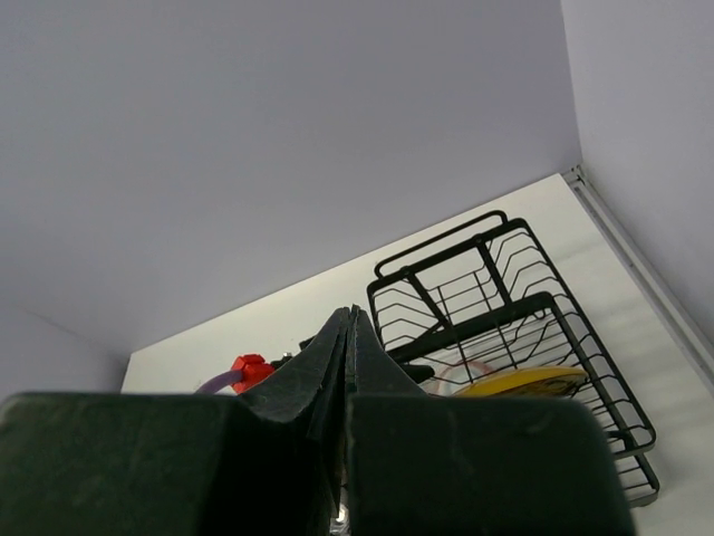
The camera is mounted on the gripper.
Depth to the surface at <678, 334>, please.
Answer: approximately 60.6 cm
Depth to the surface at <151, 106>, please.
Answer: approximately 67.6 cm
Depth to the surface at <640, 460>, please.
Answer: approximately 47.4 cm
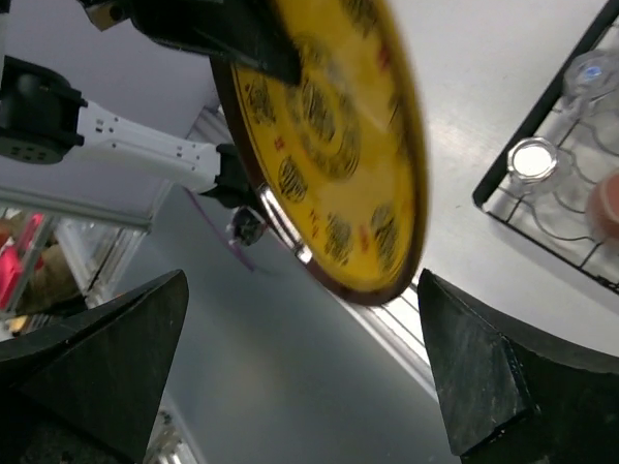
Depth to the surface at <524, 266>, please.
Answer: approximately 47.7 cm
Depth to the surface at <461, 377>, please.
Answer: approximately 10.3 cm
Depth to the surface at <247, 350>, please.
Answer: approximately 70.3 cm
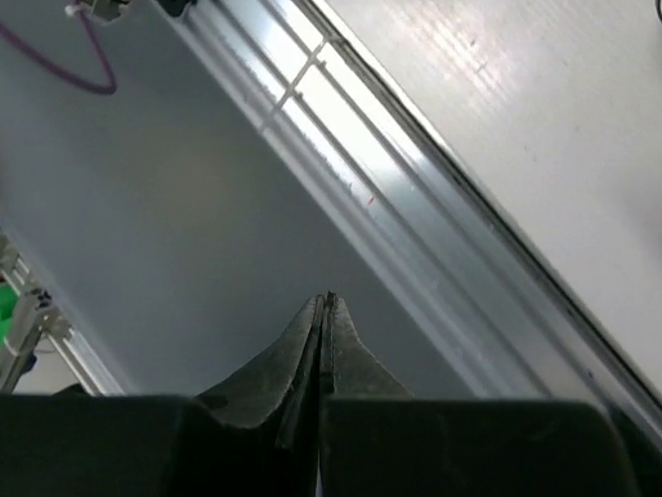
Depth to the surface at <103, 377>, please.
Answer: approximately 64.6 cm
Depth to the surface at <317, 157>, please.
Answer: approximately 36.8 cm
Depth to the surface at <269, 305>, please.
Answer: approximately 44.2 cm
